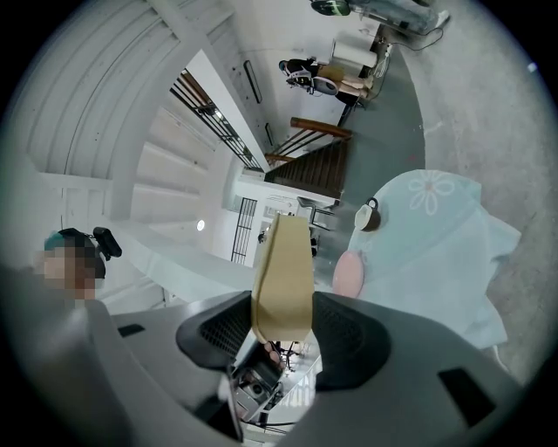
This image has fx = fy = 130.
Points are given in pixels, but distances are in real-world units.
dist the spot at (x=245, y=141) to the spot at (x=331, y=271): 409 cm
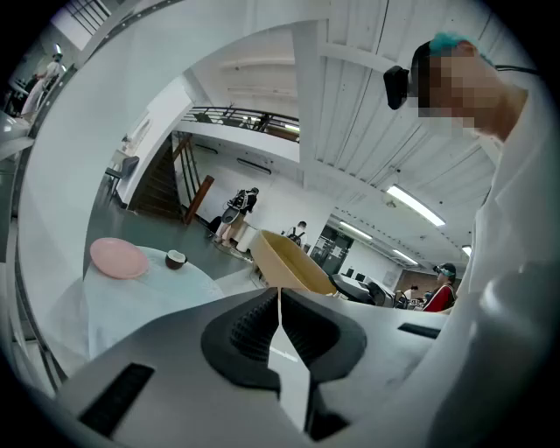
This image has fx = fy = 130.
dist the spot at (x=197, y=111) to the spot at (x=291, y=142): 424 cm
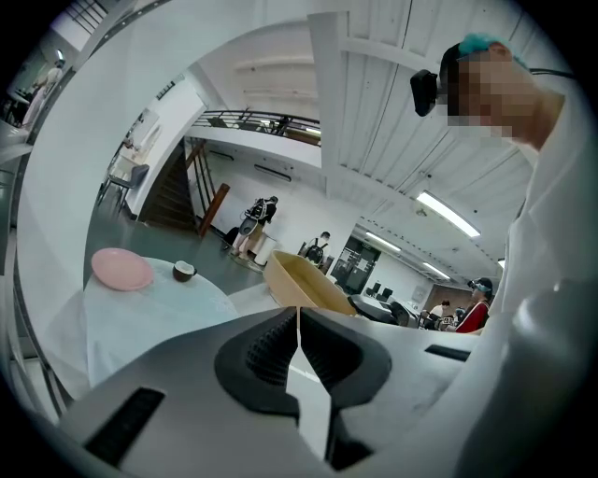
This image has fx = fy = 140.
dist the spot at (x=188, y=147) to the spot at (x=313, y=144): 438 cm
